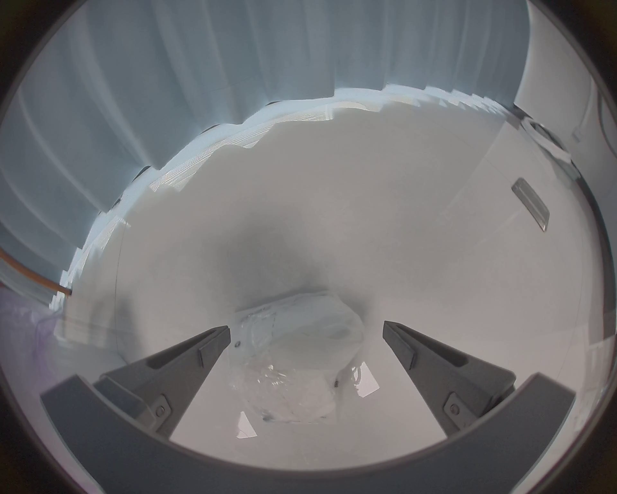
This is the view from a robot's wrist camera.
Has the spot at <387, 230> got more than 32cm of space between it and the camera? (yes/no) no
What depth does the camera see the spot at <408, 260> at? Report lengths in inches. Roughly 6.2in from the viewpoint.
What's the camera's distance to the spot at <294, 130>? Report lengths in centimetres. Roughly 29.9cm from the viewpoint.
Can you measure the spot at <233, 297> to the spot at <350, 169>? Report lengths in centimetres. About 22.7cm apart.
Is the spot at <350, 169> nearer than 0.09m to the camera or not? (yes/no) no
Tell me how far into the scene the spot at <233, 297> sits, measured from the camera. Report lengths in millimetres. Its depth is about 163mm.
